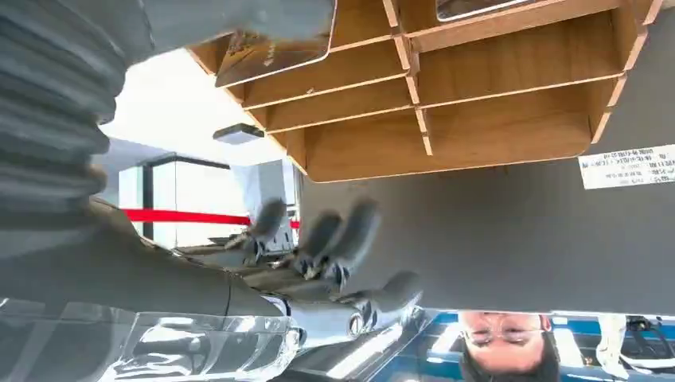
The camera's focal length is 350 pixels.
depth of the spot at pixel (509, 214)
I'd estimate 269 millimetres.
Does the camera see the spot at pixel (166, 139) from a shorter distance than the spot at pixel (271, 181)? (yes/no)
yes
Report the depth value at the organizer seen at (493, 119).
I'd estimate 219 millimetres.
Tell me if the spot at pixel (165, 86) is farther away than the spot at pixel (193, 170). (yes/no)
no
